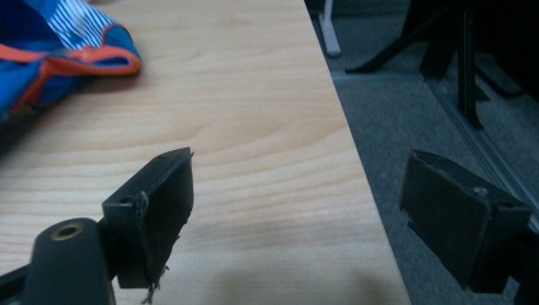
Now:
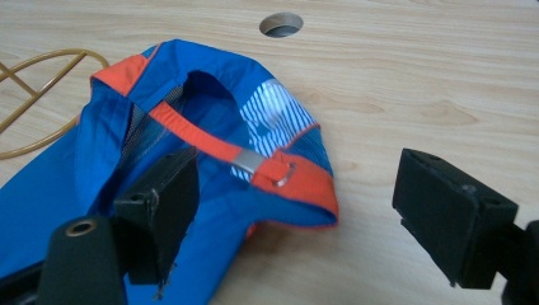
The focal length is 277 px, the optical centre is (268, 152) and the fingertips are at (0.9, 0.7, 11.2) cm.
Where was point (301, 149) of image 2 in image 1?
[110, 43]
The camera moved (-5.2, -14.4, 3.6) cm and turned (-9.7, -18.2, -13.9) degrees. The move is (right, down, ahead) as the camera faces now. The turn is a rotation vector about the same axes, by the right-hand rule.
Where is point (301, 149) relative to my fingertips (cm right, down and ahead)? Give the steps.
Match in image 1: (110, 43)
Lens distortion: small
Without the rotation = (110, 43) rotated by (9.7, 18.2, 13.9) degrees = (237, -25)
Disparity in y = -25 - 149 = -174 px
Pixels from centre = -25 - 152 = -177 px
Depth = (focal length * move down - pixels from centre * move ahead) / disparity = (277 * (-14.4) - (-177) * 3.6) / (-174) = (-3988.8 - (-637.2)) / (-174) = -3351.6 / (-174) = 19.3 cm
Right of the camera = (x - centre x) * depth / focal length = (301 - 268) * 19.3 / 277 = 2.3 cm
Down from the camera = (y - centre y) * depth / focal length = (149 - 152) * 19.3 / 277 = -0.2 cm
From the fingertips = (right, down, depth) - fingertips = (2.3, -0.2, 19.3) - (0.9, 0.7, 11.2) = (1.4, -0.9, 8.1) cm
Between the fingers? no
